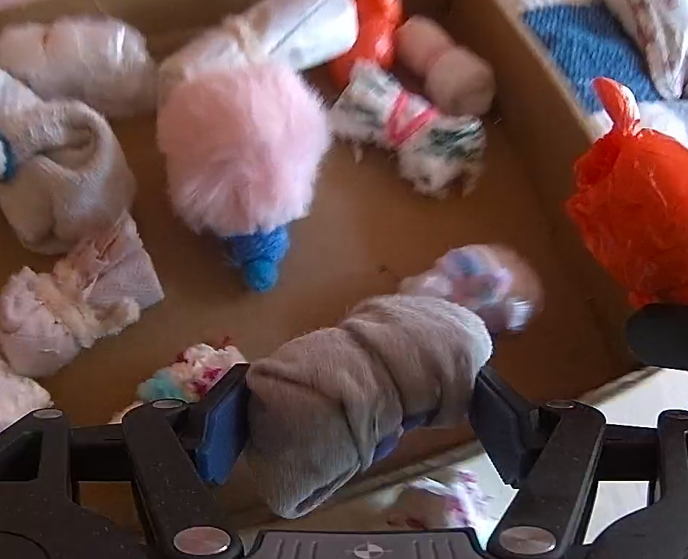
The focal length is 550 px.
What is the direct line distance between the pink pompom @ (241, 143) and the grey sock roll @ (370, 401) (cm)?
Roughly 9.4 centimetres

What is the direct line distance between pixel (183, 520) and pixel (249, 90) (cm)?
Roughly 14.2 centimetres

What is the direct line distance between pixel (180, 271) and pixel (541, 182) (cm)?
Roughly 16.4 centimetres

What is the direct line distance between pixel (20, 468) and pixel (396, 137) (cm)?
Roughly 19.2 centimetres

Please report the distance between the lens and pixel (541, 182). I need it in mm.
Roughly 246 millimetres

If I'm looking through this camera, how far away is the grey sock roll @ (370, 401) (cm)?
Roughly 12.4 centimetres

